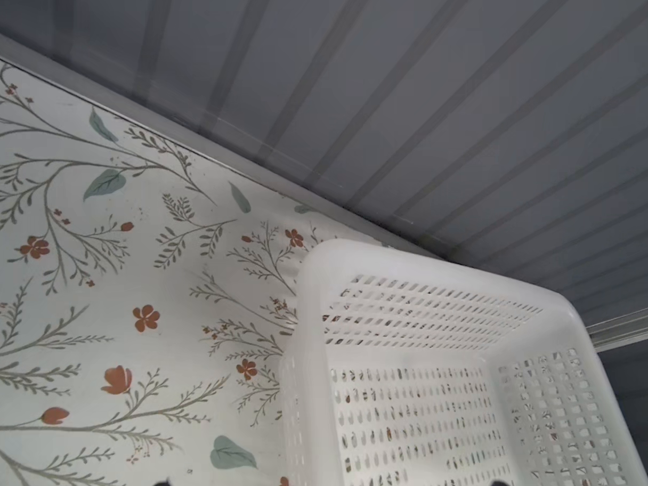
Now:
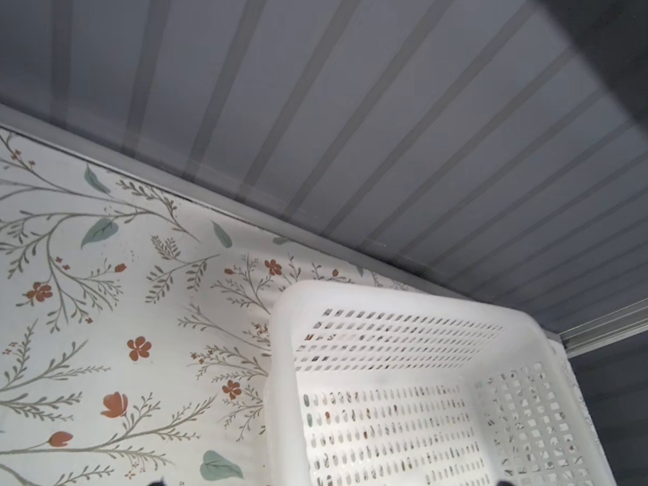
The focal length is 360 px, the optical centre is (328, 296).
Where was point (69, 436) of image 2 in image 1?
[64, 413]
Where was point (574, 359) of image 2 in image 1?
[600, 354]
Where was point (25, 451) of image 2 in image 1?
[13, 427]
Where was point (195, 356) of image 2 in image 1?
[207, 331]
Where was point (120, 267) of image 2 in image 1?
[126, 225]
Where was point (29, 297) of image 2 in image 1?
[22, 253]
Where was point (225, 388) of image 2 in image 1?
[240, 368]
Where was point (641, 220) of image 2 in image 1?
out of view
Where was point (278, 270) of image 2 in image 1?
[299, 241]
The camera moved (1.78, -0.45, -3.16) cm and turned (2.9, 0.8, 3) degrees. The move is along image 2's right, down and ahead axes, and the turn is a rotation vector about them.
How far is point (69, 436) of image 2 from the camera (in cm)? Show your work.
In image 1: (64, 413)
Lens distortion: small, but non-square pixels can throw off triangulation
Estimated depth: about 21.7 cm
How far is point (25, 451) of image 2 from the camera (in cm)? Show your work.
In image 1: (13, 427)
Lens distortion: small, but non-square pixels can throw off triangulation
Estimated depth: about 20.3 cm
